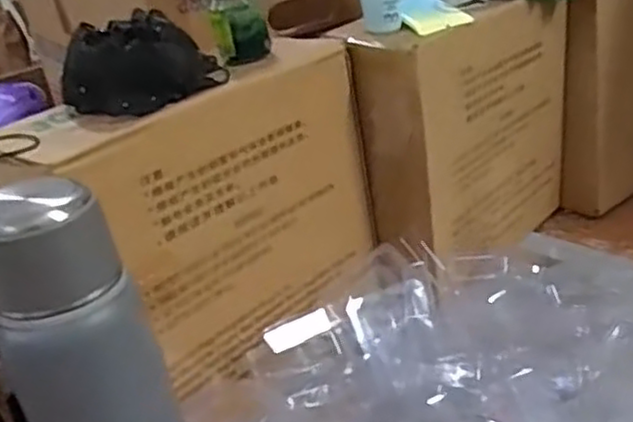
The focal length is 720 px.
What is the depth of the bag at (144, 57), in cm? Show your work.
Edges: (62, 96), (216, 58)
Actual span ≈ 11.4 cm
Span in pixels = √((216 − 62)² + (96 − 58)²) = 159 px
Distance from the camera = focal length × actual span / span in pixels = 720 × 11.4 / 159 = 51.6 cm
